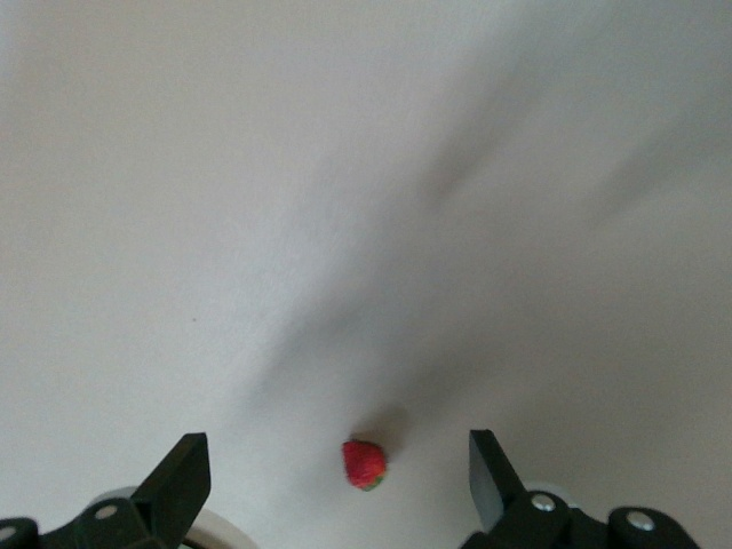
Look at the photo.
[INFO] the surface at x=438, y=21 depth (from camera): 21.0 centimetres
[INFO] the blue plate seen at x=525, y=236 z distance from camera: blue plate not visible
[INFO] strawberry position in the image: x=364, y=464
